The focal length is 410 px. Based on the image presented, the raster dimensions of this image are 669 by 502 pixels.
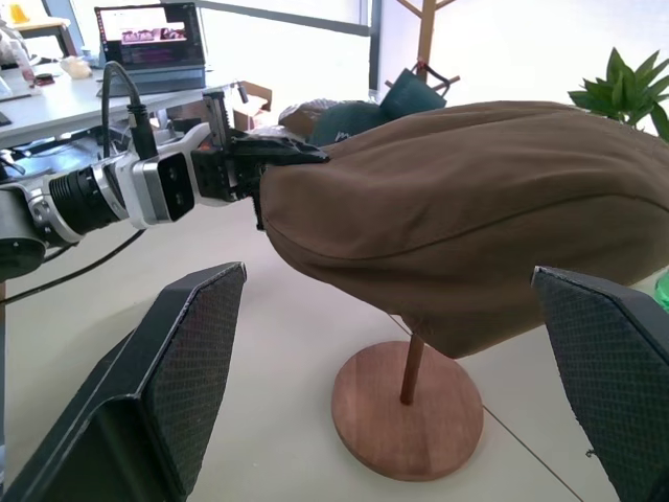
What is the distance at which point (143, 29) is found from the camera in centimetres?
127.6

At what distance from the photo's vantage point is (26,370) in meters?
0.42

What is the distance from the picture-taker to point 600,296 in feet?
0.26

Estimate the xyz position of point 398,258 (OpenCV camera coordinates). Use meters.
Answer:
(0.037, 0.004, 0.216)

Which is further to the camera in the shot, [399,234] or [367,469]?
[367,469]

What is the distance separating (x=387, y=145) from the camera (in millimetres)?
281

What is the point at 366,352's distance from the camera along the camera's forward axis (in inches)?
16.92

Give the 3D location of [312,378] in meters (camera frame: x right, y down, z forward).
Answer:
(-0.017, 0.129, 0.416)

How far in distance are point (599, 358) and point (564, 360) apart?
0.01 m

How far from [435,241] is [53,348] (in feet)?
1.45

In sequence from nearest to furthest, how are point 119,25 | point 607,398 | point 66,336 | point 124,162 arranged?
point 607,398, point 124,162, point 66,336, point 119,25

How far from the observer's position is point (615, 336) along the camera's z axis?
0.07m

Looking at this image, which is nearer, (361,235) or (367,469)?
(361,235)

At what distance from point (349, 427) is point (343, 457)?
0.03m

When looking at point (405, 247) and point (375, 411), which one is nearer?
point (405, 247)

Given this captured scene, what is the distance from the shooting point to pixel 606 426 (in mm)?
74

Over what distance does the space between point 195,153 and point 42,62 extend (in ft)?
5.19

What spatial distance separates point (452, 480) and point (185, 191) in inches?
12.65

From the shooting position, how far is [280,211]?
282 millimetres

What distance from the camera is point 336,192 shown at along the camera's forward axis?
252 mm

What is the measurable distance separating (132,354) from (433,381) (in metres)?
0.38

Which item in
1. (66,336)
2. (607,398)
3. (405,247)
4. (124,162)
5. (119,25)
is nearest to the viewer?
(607,398)

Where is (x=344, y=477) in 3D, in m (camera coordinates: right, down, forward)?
(0.013, 0.188, 0.339)
